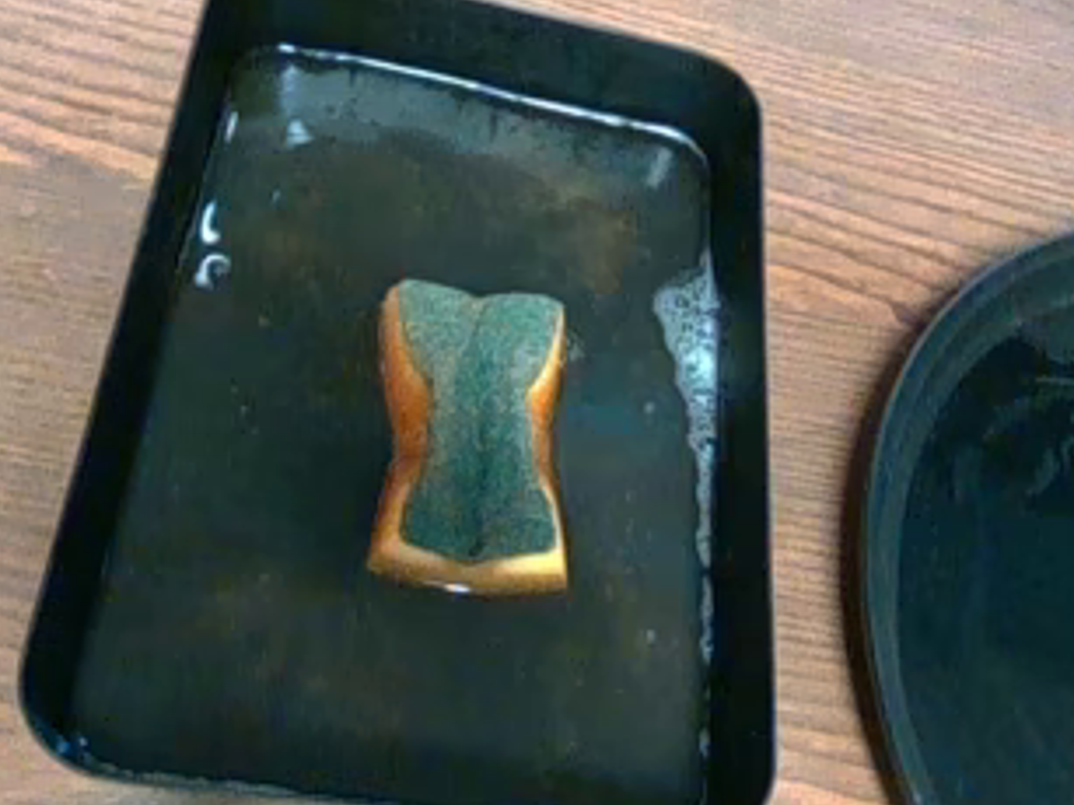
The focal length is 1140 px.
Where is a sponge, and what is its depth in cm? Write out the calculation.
Location: (467, 432)
Opposite edges: (466, 591), (482, 294)
Size in the image = √((482 - 466)² + (591 - 294)²) = 297 px
Actual size ≈ 8.9 cm
Depth = focal length · actual size / size in the image = 1140 · 8.9 / 297 = 34.2 cm
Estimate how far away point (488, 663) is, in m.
0.33
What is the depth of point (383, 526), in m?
0.32
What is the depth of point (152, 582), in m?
0.31
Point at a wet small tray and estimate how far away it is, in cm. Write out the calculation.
Location: (232, 575)
Opposite edges: (105, 356), (769, 435)
Size in the image = √((769 - 105)² + (435 - 356)²) = 669 px
Actual size ≈ 19.1 cm
Depth = focal length · actual size / size in the image = 1140 · 19.1 / 669 = 32.5 cm
